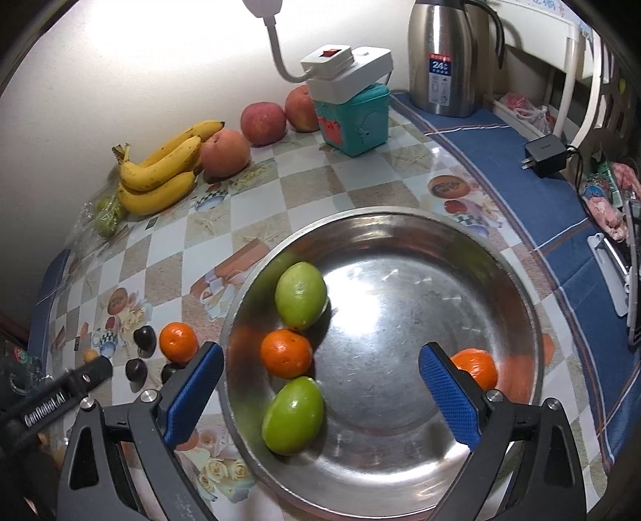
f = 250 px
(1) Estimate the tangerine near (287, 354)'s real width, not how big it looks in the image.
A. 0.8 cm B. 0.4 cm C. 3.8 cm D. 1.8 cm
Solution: C. 3.8 cm
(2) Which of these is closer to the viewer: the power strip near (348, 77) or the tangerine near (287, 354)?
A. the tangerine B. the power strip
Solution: A. the tangerine
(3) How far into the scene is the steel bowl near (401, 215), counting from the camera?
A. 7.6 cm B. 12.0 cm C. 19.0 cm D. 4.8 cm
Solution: C. 19.0 cm
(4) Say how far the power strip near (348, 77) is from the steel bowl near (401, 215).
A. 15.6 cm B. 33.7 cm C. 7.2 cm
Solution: A. 15.6 cm
